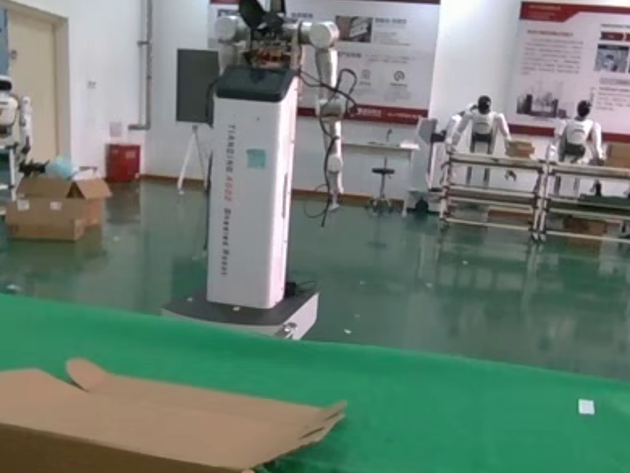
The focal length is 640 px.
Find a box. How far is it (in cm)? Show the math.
Location: (54, 210)
Edges: (7, 208), (102, 208)
Size in pixels = 102 - 7 = 95 px
Real size ≈ 70.5 cm
Depth = focal length · real size / size in pixels = 640 · 70.5 / 95 = 474.9 cm
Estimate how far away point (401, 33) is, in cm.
645.4
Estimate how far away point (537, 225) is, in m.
6.09
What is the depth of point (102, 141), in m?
6.88
